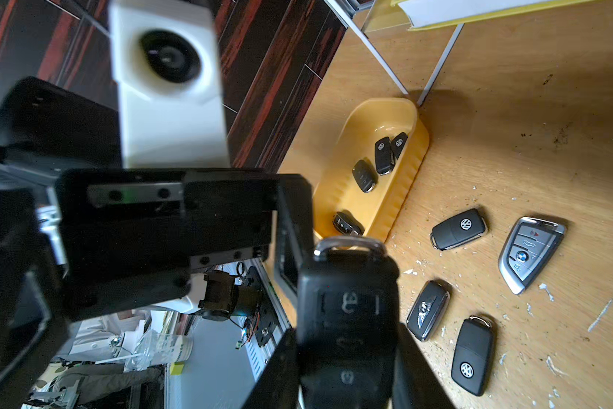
1. teleop check: sideways distance from claw to the black car key seen at column 473, row 345 (inches)?
5.6 right
2. Estimate how much forward motion is left before the fingertips draw even with the black car key seen at column 473, row 345. I need it in inches. Leave out the unit.
4.2
3. What vertical jog, in the gripper frame, puts the fingertips in line with the black car key seen at column 473, row 345 (inches)?
6.2 down
